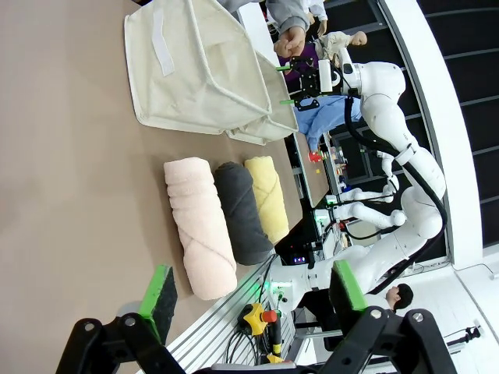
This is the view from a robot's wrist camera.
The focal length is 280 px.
Question: What's the distance from my viewpoint to the dark grey towel at (252, 245)?
Answer: The depth is 53.9 cm.

Question: Give an estimate of the overall length of the pink towel at (198, 214).
Answer: Somewhere around 21.2 cm.

Question: How far away from the viewer does the pink towel at (198, 214) sit?
Answer: Roughly 40.1 cm from the viewpoint.

